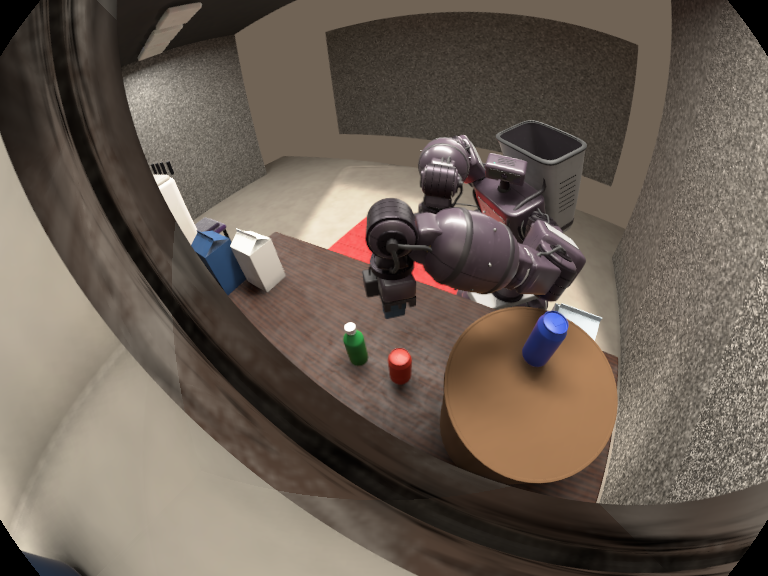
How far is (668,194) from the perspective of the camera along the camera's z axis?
1157 millimetres

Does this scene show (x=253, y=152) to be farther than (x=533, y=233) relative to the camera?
Yes

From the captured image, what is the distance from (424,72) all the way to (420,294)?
5.743m

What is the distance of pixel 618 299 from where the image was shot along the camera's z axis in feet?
6.224

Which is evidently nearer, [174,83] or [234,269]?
[234,269]

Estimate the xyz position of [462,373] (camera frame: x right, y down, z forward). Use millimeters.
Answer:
(146, 159, 470)

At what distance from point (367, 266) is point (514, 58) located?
530.3cm

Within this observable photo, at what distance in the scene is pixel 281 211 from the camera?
3444 mm

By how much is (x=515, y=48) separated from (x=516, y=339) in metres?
5.602

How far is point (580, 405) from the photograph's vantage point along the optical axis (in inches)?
15.10

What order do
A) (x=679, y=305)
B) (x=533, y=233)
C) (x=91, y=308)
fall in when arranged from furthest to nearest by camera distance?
(x=679, y=305) > (x=533, y=233) > (x=91, y=308)

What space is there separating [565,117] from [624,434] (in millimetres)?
5160

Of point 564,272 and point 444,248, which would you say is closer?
point 444,248

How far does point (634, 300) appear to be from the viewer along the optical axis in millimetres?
1558

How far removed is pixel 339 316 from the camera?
2.947 feet

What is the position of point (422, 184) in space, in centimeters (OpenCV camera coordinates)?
(7.7, -20.8, 51.2)

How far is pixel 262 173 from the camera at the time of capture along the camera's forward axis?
15.244ft

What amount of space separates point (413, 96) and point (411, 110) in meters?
0.348

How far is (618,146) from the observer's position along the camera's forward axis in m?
3.199

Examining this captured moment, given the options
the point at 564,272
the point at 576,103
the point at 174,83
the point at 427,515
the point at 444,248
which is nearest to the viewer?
the point at 427,515

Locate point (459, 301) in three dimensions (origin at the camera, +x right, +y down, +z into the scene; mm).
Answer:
(260, 46, 905)

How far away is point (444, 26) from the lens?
11.214 feet

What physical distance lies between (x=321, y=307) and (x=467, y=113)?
5.538 m
